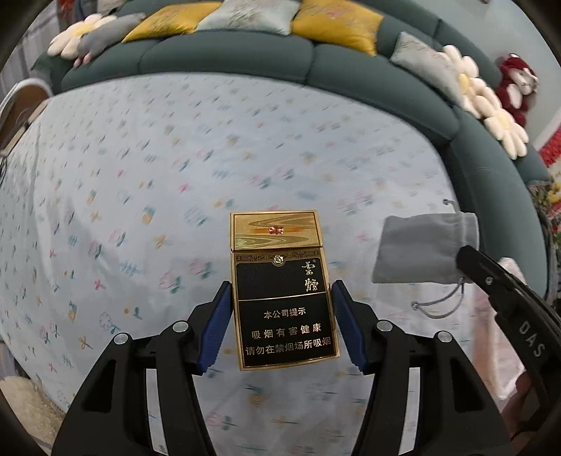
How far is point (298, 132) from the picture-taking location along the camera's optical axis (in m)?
0.274

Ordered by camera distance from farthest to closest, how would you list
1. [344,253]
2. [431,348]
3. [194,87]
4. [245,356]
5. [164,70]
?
1. [164,70]
2. [194,87]
3. [344,253]
4. [245,356]
5. [431,348]

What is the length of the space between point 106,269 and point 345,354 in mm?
233

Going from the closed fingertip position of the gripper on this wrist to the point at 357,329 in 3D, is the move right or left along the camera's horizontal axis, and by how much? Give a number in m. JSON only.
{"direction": "right", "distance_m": 0.031}

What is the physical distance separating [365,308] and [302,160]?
200 millimetres

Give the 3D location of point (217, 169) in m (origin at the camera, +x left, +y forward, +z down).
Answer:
(0.071, 0.225, -0.065)

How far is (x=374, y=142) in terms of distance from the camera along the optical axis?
29.7cm

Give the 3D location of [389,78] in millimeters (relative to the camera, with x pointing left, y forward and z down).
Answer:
(-421, 612, -580)

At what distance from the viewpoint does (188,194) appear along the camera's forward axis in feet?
0.674

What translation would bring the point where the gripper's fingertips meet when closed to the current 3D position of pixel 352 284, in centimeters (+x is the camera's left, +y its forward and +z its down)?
(-6.6, 6.0, 1.8)

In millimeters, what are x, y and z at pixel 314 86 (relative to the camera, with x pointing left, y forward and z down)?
(-118, 647, -504)

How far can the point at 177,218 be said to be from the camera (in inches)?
7.55

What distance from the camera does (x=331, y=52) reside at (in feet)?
2.074

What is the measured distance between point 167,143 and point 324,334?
268mm

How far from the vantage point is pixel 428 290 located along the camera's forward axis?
19.8 centimetres

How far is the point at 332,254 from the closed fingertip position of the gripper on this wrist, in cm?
8.6

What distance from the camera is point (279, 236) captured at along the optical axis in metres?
0.127

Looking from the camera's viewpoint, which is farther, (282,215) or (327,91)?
(327,91)

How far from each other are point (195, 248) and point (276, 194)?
9.7cm

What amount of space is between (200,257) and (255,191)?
8.7 cm

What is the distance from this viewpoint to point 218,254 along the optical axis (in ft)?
0.602

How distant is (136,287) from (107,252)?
0.169 feet

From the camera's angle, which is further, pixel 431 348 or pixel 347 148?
pixel 347 148

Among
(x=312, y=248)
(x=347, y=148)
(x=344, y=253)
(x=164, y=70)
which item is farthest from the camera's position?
(x=164, y=70)

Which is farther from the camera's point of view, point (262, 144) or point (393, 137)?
point (393, 137)

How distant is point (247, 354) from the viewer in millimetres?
99

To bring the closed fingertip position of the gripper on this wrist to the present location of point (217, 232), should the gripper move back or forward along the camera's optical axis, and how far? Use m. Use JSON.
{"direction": "forward", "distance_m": 0.062}
